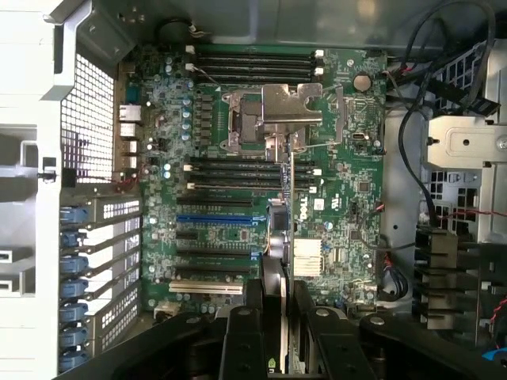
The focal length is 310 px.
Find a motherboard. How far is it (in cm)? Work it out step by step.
Location: (214, 168)
Edges: (139, 179), (381, 179)
Size in pixels = 381 - 139 = 242 px
Actual size ≈ 28.8 cm
Depth = focal length · actual size / size in pixels = 310 · 28.8 / 242 = 36.9 cm
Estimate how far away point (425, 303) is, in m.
0.305
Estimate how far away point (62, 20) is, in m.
0.232
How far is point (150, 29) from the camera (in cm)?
33.4
